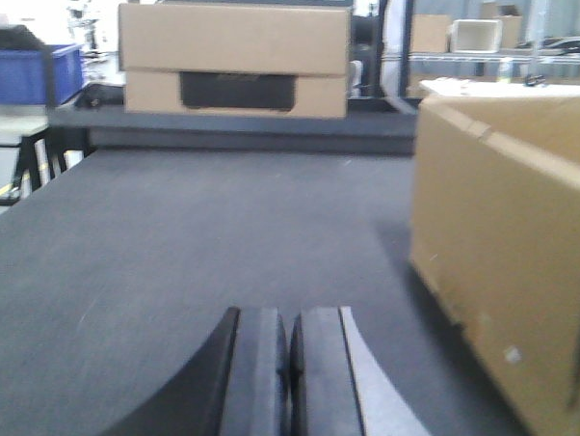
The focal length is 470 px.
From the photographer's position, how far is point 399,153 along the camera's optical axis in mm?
1001

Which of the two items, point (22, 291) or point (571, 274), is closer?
point (571, 274)

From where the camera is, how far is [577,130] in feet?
1.788

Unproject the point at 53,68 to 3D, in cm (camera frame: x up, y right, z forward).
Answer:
(41.3, -65.6, 130.9)

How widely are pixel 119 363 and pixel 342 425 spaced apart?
1.213ft

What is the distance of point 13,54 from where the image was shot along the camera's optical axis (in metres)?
1.284

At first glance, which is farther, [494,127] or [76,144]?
[76,144]

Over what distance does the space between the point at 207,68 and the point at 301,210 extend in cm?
39.9

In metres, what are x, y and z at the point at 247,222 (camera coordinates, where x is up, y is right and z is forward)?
(-0.006, -0.060, 0.667)

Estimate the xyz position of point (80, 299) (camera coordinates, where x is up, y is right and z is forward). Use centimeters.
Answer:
(-8.2, -21.0, 48.1)

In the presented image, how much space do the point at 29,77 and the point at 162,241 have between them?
100.0cm

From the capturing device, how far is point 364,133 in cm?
98.5

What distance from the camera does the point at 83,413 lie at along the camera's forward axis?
13.80 inches

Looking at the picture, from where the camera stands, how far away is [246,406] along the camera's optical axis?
0.075 meters

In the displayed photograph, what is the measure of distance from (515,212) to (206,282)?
316 mm

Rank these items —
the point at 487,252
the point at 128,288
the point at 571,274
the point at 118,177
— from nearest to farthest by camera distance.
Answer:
the point at 571,274 → the point at 487,252 → the point at 128,288 → the point at 118,177

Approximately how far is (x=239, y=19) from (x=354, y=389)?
929 millimetres

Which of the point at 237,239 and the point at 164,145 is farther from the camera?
the point at 164,145

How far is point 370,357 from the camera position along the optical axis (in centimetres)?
9.1

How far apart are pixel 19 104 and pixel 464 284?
4.474 ft

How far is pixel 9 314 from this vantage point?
0.456m

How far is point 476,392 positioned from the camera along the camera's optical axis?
38.4cm

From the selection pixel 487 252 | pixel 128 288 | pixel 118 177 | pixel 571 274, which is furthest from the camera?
pixel 118 177
